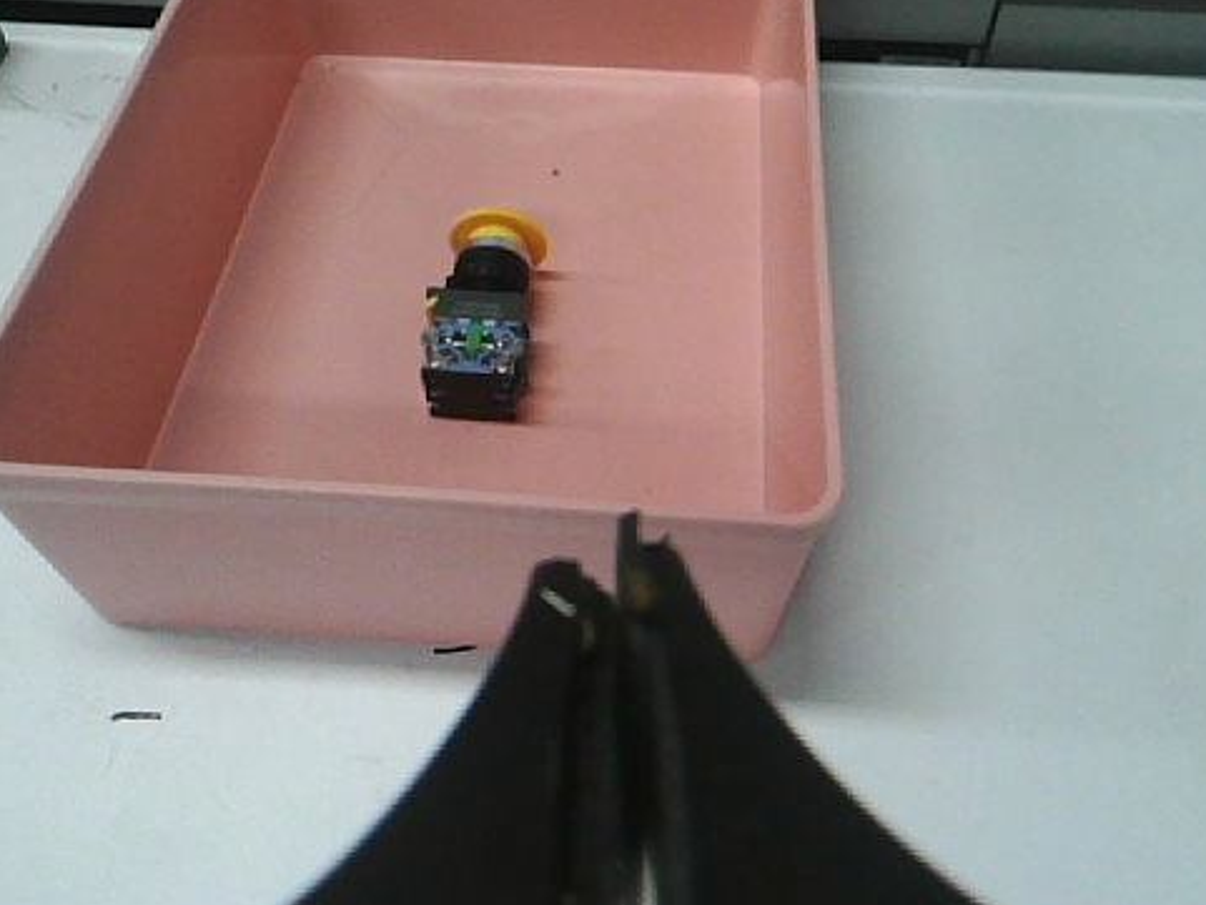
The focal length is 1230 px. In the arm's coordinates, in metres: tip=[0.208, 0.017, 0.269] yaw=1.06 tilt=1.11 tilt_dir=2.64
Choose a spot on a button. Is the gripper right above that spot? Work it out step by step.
Button: at (477, 314)
Where the gripper would land: below the image
Offset right in the image ≈ -0.050 m
Offset up in the image ≈ 0.246 m
Image right, in the arm's axes = (cos(yaw), sin(yaw)) = (cos(1.06), sin(1.06)) = (0.489, 0.872)
Image up, in the arm's axes = (-sin(yaw), cos(yaw)) = (-0.872, 0.489)
Move = offset right × image right + offset up × image up = -0.050 × (0.489, 0.872) + 0.246 × (-0.872, 0.489) = (-0.239, 0.077) m
New position = tip + move = (0.208, 0.017) + (-0.239, 0.077) = (-0.031, 0.094) m
Distance to move = √((-0.239)² + 0.077²) = 0.251 m
Lined up (within 0.02 m)? 0.251 ≥ 0.02, so no
